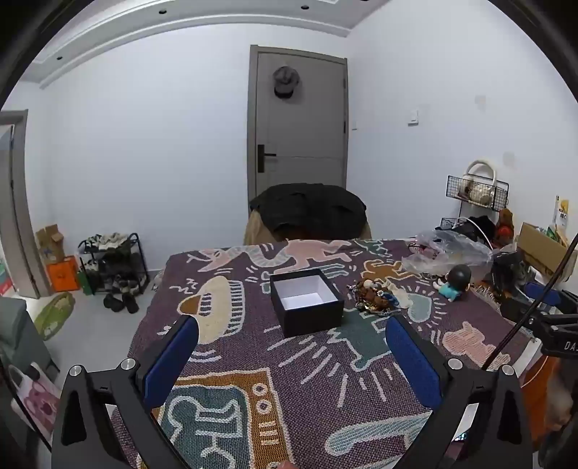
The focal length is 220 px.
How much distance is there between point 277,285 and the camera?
440 mm

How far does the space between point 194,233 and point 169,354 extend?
1891 mm

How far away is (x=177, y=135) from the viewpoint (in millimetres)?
1432

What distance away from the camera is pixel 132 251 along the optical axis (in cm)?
158.0

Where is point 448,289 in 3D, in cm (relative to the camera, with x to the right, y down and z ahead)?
(37.5, 9.1, 42.7)

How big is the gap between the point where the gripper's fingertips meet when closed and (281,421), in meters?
0.190

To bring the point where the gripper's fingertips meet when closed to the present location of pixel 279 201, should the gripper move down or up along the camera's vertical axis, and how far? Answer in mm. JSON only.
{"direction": "up", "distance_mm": 227}

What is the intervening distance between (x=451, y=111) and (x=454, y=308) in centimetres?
99.1

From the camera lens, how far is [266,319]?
0.395m

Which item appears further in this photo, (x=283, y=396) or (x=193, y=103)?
(x=193, y=103)

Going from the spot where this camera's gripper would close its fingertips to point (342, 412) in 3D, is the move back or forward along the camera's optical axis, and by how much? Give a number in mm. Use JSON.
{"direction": "forward", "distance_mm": 90}

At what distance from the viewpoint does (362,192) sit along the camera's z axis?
5.626 ft

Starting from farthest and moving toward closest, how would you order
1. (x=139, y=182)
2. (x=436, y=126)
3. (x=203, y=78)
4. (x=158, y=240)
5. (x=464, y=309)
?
(x=158, y=240) > (x=139, y=182) > (x=203, y=78) > (x=436, y=126) > (x=464, y=309)

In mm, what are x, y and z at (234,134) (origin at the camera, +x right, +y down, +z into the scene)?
(-447, -932, 1560)

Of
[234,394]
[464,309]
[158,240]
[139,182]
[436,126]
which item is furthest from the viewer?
[158,240]

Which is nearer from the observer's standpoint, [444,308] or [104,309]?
[444,308]

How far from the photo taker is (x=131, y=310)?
137.0cm

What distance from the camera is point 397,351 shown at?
0.312ft

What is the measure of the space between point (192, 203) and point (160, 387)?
1.849m

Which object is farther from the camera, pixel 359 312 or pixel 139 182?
pixel 139 182

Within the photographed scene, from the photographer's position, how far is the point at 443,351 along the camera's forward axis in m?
0.291

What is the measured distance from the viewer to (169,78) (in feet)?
3.914

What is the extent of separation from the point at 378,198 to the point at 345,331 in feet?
4.527

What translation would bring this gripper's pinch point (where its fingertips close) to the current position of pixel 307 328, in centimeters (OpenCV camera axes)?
(2.7, 9.4, 22.4)

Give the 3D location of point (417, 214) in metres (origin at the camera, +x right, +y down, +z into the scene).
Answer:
(0.740, -0.216, 1.143)

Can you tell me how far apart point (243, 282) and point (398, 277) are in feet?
1.286

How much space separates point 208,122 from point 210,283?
1.531 metres
